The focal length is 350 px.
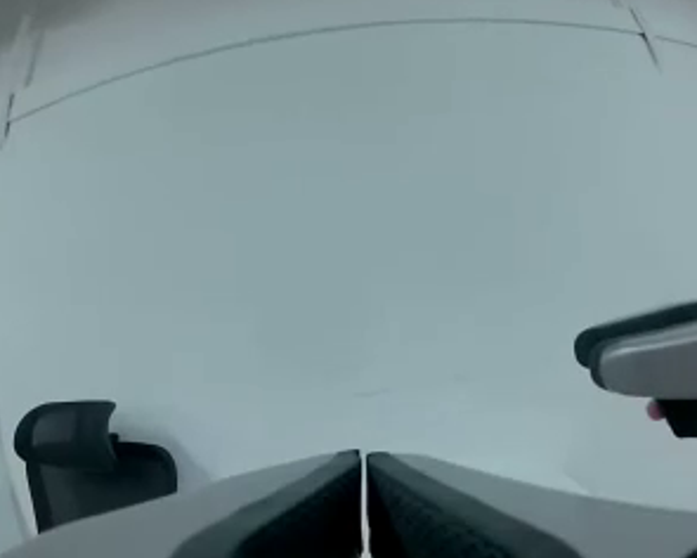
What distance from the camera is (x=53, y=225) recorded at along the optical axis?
988mm

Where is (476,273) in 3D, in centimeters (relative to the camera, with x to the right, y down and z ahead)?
(33.1, -1.5, 89.2)

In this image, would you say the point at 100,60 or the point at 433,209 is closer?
the point at 433,209

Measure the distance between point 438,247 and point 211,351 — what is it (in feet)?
2.166

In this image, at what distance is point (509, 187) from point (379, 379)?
2.047 ft

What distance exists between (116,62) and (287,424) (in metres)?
1.341

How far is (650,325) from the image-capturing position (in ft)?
0.576

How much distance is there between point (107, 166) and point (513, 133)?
1251 millimetres

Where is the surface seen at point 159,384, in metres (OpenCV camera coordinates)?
(-0.527, 0.294, 0.914)

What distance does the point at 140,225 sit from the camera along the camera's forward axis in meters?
0.965

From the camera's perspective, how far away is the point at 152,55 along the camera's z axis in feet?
3.370

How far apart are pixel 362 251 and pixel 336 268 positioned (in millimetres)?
80

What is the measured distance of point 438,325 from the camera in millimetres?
884

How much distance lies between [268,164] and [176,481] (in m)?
0.855

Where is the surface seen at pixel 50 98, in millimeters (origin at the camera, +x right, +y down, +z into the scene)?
(-1137, -679, 1044)

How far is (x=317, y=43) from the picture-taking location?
990 millimetres

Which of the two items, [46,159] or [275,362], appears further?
[46,159]

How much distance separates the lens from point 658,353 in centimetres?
12.3

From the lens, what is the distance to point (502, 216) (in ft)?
2.963

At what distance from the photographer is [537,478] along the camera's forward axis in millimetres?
817

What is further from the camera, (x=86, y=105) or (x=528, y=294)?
(x=86, y=105)
